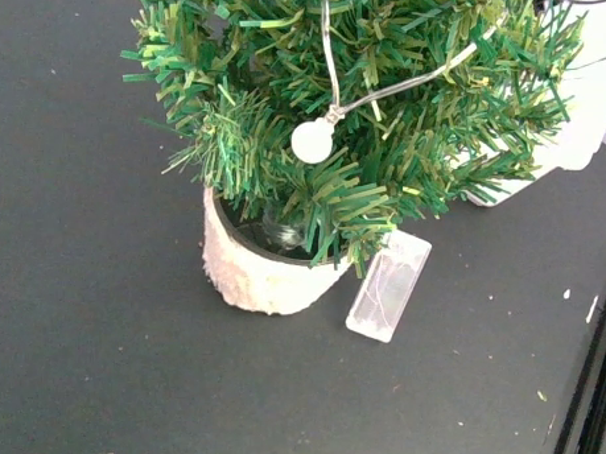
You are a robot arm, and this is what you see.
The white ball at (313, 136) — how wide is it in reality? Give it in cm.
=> 1.5 centimetres
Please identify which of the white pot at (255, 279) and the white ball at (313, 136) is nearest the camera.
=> the white ball
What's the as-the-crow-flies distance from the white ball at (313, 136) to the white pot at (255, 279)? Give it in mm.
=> 134 millimetres
